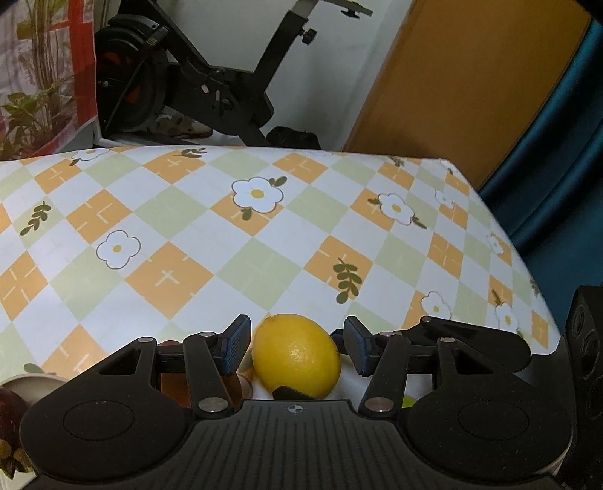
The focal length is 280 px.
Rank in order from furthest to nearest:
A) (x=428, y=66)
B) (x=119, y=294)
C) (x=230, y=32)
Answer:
1. (x=230, y=32)
2. (x=428, y=66)
3. (x=119, y=294)

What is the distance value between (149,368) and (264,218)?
0.722 feet

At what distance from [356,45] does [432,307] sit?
0.995 m

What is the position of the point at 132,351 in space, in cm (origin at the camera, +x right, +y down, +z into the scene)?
(-5.9, 3.5, 8.6)

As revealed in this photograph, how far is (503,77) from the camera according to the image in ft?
1.073

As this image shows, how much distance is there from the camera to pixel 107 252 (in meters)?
0.211

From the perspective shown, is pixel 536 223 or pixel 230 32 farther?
pixel 230 32

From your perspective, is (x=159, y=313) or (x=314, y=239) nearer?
(x=159, y=313)

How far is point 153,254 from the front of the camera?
22.4 centimetres

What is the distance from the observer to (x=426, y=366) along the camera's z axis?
95 mm

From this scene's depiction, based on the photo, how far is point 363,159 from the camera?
0.402 metres

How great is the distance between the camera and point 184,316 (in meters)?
0.203

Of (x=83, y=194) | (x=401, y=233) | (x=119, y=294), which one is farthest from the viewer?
(x=401, y=233)

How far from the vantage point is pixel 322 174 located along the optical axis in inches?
13.77

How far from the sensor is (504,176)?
478 millimetres

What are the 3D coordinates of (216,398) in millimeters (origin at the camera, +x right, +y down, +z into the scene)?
(-19, 36, 61)

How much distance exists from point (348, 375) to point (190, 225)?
193 mm

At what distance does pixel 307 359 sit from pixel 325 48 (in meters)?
1.081

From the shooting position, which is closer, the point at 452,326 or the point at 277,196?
the point at 452,326

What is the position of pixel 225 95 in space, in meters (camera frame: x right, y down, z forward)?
(-0.223, -0.505, 0.778)

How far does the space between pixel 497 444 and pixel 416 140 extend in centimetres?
56.4

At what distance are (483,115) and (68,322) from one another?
26.51 inches

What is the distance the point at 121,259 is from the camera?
0.212 meters
